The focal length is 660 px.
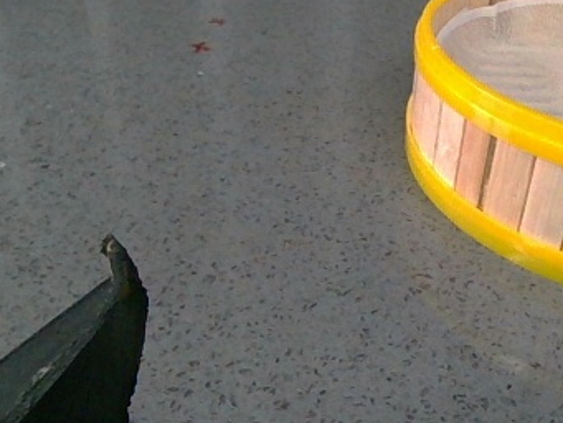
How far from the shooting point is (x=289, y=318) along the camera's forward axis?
243 millimetres

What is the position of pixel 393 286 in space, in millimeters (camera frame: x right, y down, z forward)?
(44, 29, 255)

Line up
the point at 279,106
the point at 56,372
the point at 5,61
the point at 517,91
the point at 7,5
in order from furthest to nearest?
1. the point at 7,5
2. the point at 5,61
3. the point at 279,106
4. the point at 517,91
5. the point at 56,372

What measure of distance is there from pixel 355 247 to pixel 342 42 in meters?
0.218

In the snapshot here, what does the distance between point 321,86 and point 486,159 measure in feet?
0.529

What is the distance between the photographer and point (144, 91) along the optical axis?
0.390 meters

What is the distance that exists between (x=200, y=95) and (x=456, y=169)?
0.565 ft

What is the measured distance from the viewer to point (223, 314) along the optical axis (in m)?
0.246

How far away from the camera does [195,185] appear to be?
0.312 metres

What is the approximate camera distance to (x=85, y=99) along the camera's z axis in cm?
38.3

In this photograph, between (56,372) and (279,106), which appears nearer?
(56,372)

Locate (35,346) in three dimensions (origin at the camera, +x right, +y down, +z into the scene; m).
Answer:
(-0.029, 0.016, 0.084)

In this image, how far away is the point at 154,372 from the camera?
8.93 inches

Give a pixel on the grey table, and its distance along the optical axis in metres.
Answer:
[76, 124], 0.360 metres

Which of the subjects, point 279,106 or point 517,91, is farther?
point 279,106

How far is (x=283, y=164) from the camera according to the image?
325 mm

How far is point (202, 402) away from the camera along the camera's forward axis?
21.7 cm
